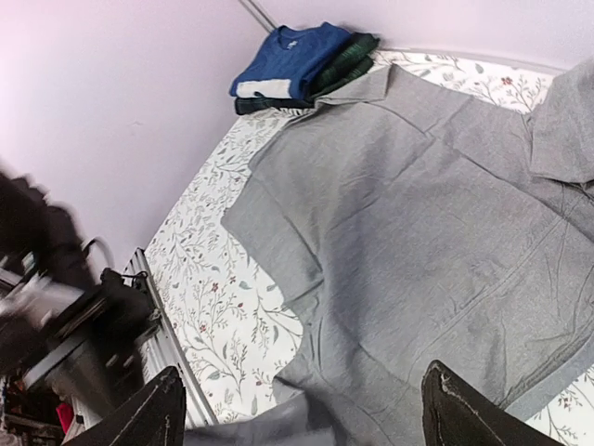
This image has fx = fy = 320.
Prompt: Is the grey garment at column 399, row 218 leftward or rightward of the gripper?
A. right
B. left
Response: A. right

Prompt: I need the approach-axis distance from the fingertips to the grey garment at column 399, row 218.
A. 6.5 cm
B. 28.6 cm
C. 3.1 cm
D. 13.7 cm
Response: B. 28.6 cm

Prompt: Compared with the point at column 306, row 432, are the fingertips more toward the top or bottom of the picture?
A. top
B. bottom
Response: A. top

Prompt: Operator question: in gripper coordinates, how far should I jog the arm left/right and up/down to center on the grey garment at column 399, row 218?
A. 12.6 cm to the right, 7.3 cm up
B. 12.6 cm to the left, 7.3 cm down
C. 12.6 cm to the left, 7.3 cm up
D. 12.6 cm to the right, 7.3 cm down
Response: D. 12.6 cm to the right, 7.3 cm down

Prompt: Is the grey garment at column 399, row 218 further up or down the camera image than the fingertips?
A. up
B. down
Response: A. up

